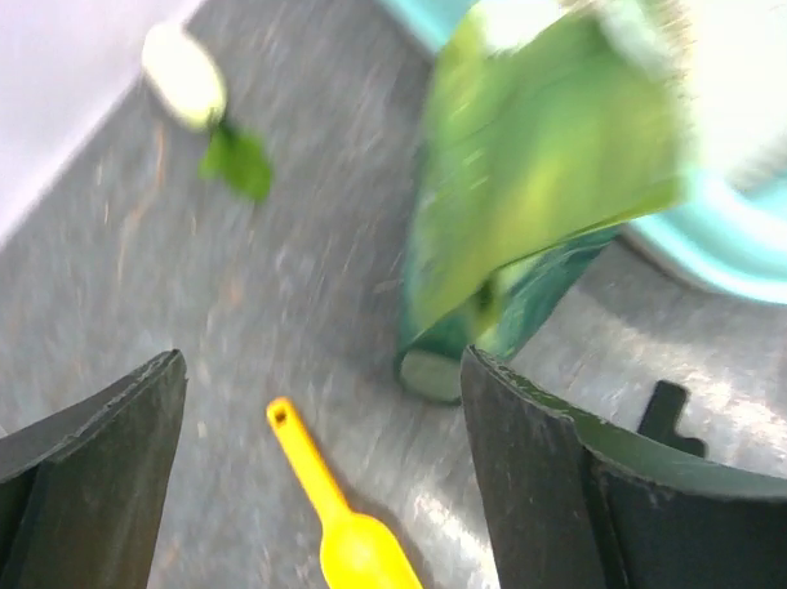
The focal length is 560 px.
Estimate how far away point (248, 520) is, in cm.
48.0
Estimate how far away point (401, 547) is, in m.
0.44
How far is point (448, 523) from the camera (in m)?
0.44
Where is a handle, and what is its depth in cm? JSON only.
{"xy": [315, 478], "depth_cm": 43.8}
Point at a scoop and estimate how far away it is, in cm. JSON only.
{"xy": [368, 572], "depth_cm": 39.7}
